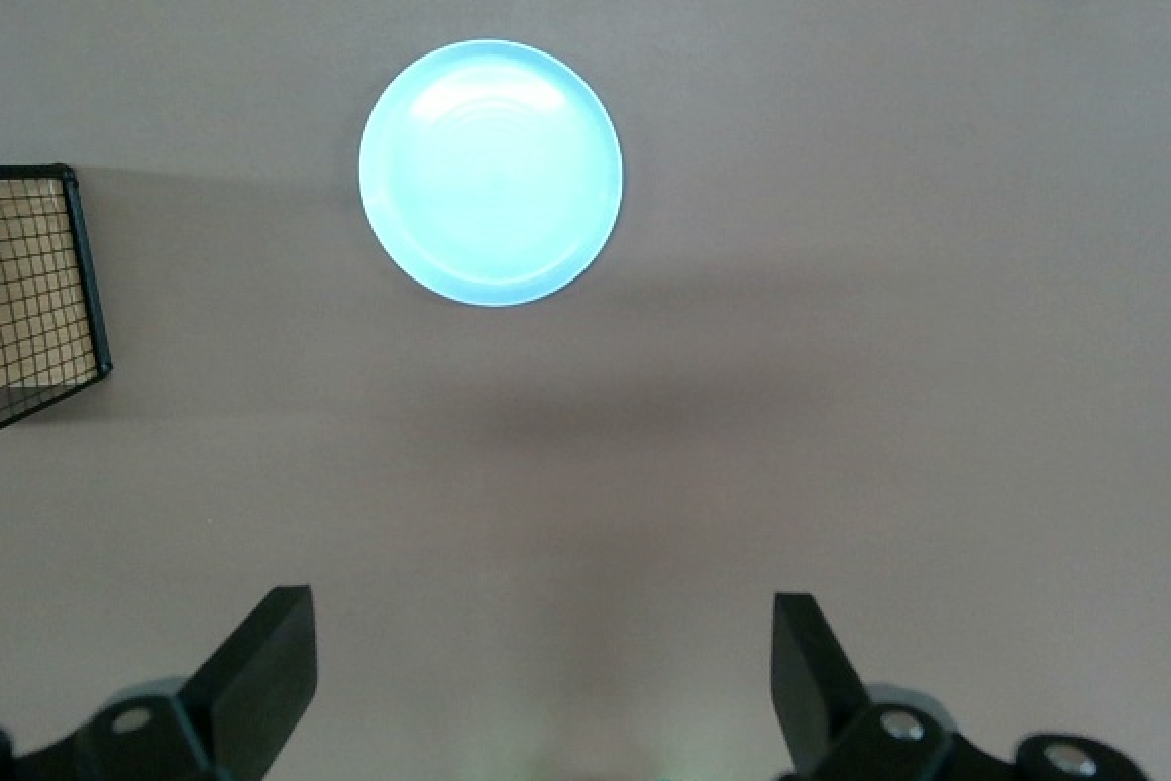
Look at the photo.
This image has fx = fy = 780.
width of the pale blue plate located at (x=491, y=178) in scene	18.5cm.
